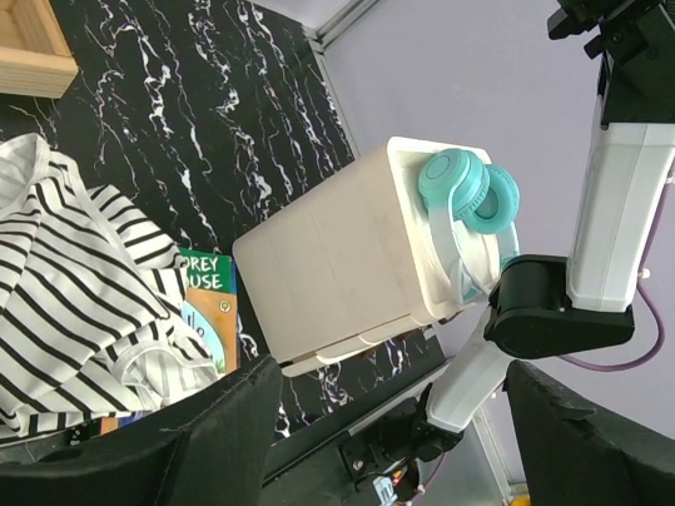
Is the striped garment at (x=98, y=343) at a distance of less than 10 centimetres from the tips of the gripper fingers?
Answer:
No.
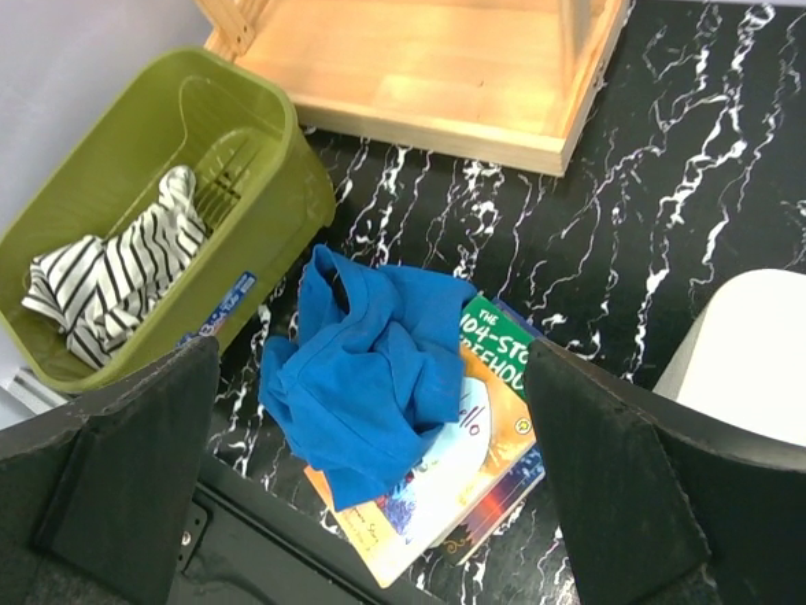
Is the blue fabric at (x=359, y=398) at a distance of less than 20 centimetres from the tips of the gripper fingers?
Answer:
No.
